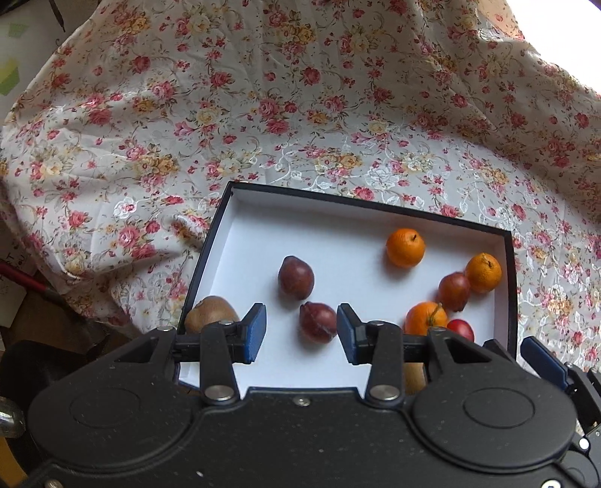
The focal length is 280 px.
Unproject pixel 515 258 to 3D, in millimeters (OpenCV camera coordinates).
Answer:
(273, 17, 286)

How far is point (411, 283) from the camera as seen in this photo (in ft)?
0.91

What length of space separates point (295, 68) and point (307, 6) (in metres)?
0.10

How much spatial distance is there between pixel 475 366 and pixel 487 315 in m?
0.25

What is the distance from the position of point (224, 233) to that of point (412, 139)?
0.30 meters

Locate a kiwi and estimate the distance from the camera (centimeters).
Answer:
[210,313], 23.1 centimeters

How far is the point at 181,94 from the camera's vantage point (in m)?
0.30

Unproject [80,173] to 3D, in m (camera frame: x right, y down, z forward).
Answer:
(-0.274, -0.087, 0.256)

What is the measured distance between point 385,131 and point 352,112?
0.06 meters

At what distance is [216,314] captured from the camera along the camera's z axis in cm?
23.3

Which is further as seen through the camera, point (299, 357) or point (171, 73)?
point (171, 73)

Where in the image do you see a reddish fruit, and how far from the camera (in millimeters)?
[453,291], 245 millimeters

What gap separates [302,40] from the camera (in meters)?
0.30

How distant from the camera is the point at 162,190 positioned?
331mm

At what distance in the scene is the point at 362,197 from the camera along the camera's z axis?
1.089 feet

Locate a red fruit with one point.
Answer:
[461,329]

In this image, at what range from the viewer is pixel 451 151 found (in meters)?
0.36

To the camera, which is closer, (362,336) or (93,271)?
(362,336)

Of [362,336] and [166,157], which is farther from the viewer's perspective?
[166,157]

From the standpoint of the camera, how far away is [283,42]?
0.30 metres
